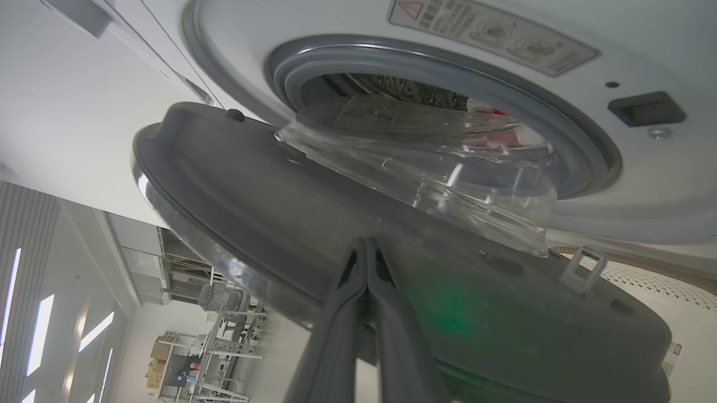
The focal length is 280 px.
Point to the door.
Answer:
(269,212)

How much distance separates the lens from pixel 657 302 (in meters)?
0.398
